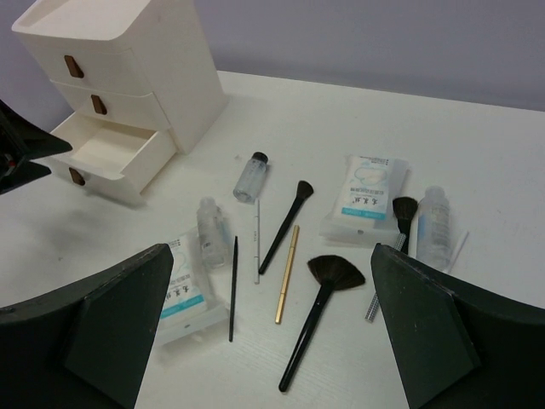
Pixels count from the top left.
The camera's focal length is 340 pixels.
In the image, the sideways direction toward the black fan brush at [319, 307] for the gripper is right.
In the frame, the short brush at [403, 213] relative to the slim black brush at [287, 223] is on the right.
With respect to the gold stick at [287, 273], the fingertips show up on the left side of the frame.
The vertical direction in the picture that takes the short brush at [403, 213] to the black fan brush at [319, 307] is down.
